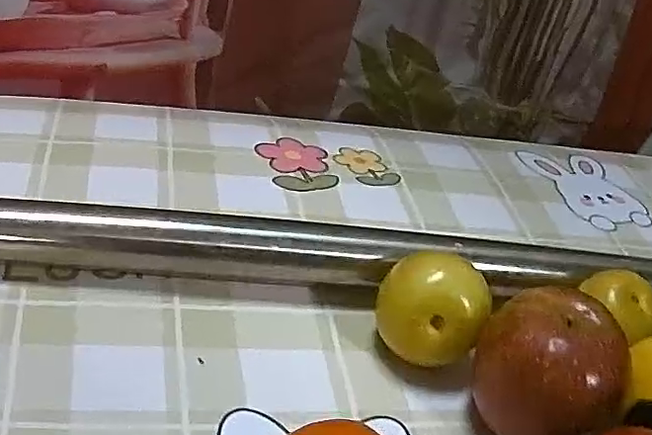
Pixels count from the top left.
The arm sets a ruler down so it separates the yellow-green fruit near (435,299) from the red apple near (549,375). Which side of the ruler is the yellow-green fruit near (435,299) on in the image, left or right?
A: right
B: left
B
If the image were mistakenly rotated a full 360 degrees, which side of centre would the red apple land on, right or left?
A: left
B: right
B
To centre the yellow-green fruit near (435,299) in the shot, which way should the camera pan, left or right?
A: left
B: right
B
